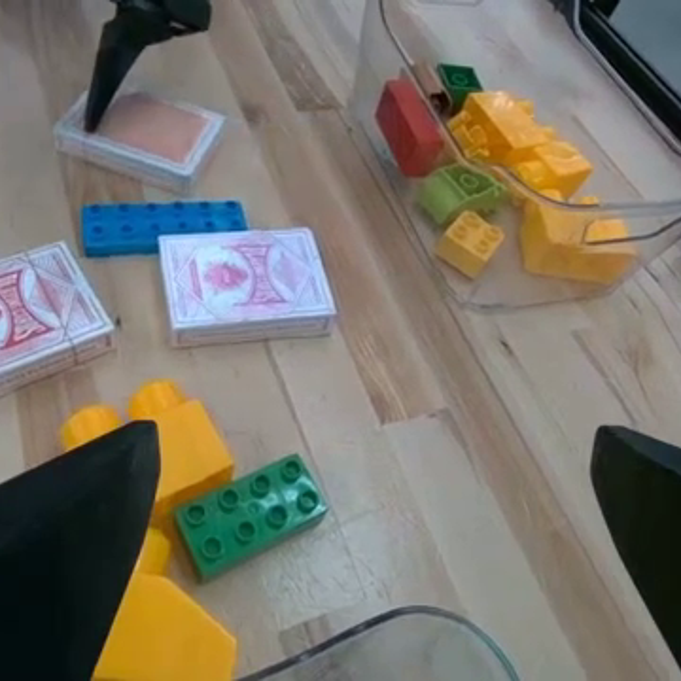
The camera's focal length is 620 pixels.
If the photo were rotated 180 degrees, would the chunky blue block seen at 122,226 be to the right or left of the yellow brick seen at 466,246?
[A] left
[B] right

B

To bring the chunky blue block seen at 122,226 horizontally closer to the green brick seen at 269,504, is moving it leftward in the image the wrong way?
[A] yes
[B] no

A

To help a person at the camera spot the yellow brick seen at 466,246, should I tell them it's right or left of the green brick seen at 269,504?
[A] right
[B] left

A

